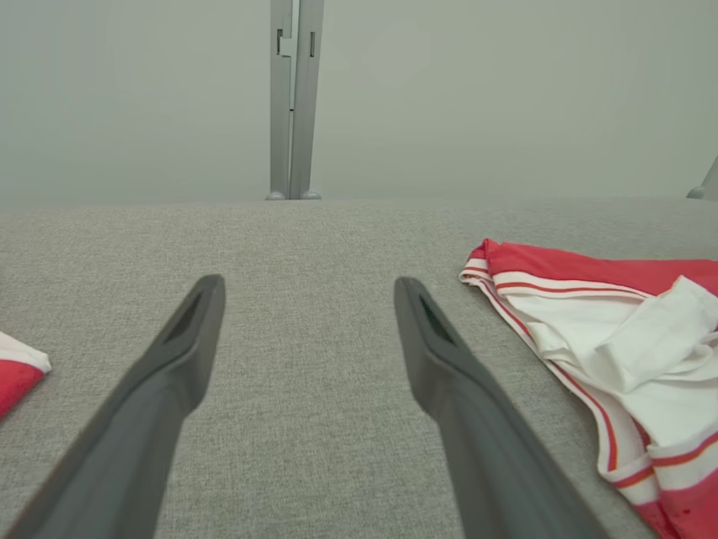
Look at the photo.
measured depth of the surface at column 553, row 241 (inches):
15.5
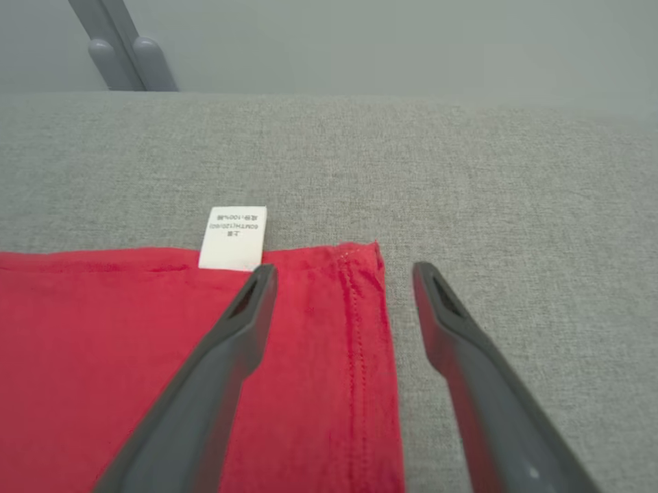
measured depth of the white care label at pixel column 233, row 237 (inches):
6.0
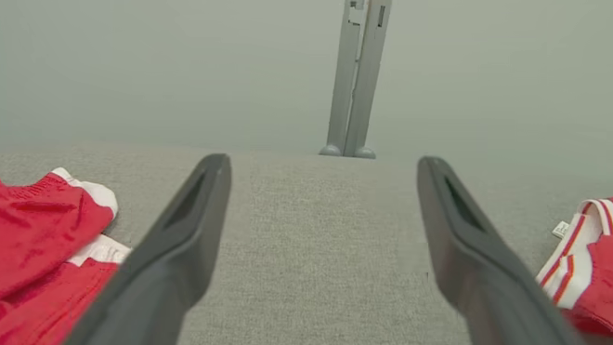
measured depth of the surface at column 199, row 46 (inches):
29.5
